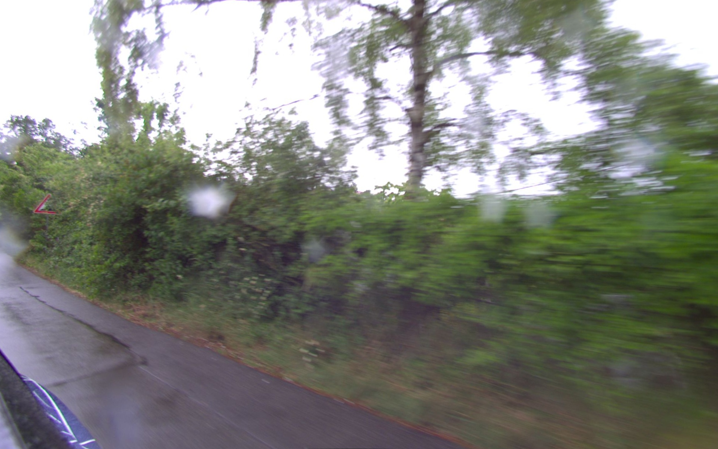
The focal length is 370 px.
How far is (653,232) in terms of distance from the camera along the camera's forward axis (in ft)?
7.06

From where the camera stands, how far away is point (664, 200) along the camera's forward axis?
7.70 feet

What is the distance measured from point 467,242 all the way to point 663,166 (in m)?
1.51

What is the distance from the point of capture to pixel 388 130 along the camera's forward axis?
3372 mm

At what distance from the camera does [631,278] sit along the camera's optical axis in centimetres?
234

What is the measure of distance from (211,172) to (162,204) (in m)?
1.00

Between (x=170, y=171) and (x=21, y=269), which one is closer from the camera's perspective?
(x=170, y=171)

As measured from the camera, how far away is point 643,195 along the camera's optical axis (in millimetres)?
2581

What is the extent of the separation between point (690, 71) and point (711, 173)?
2.56 ft

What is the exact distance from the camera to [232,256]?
619 centimetres

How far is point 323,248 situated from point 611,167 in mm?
2878

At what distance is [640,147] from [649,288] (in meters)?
0.96

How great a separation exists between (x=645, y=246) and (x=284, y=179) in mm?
4254

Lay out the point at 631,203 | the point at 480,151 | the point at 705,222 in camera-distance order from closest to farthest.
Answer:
1. the point at 705,222
2. the point at 631,203
3. the point at 480,151

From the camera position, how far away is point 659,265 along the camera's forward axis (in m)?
2.25

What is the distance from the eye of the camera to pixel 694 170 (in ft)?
7.80

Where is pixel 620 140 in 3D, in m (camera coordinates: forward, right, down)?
(2.75, 1.90, -0.60)

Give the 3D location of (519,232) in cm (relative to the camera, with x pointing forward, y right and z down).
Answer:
(271, 116, 5)

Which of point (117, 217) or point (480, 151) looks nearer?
point (480, 151)

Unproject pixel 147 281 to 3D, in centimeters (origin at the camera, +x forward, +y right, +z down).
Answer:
(735, -421, 110)

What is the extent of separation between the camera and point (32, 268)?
45.5ft

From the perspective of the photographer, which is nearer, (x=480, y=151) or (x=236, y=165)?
(x=480, y=151)

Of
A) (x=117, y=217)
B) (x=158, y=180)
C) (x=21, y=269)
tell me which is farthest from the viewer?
(x=21, y=269)
